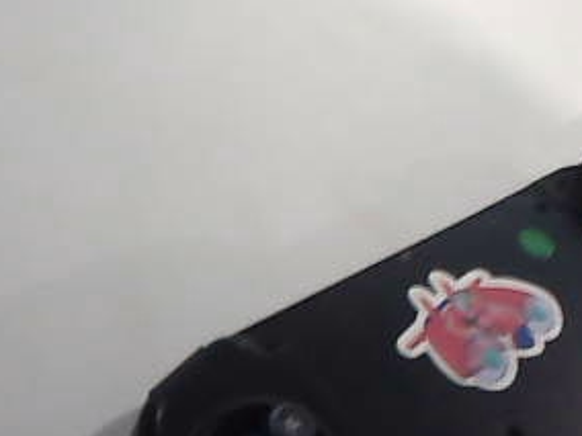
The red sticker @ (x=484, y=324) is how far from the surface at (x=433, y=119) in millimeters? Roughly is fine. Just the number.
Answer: 106
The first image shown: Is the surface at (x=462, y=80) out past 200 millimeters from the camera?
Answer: Yep.
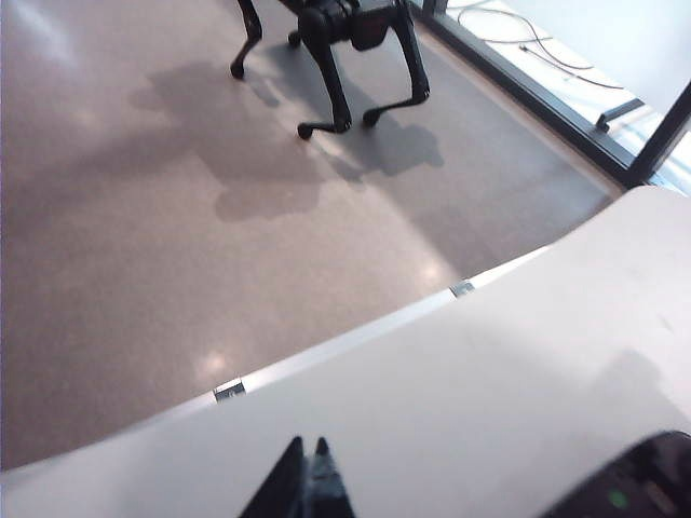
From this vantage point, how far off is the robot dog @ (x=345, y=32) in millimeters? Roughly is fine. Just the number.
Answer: 1249
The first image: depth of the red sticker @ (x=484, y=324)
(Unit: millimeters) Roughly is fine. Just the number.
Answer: 247
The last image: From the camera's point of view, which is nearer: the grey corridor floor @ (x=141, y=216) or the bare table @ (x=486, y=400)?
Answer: bare table
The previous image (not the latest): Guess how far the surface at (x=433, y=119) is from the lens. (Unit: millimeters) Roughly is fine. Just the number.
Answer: 332
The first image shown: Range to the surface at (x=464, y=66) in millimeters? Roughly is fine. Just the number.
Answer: 356
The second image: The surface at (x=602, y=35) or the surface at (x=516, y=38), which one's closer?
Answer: surface at (x=602, y=35)
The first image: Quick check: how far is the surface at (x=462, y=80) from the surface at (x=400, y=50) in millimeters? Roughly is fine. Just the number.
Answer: 26
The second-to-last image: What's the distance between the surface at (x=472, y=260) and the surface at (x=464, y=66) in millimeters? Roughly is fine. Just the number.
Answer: 120
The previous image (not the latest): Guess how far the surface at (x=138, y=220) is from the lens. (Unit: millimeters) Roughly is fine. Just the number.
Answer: 263
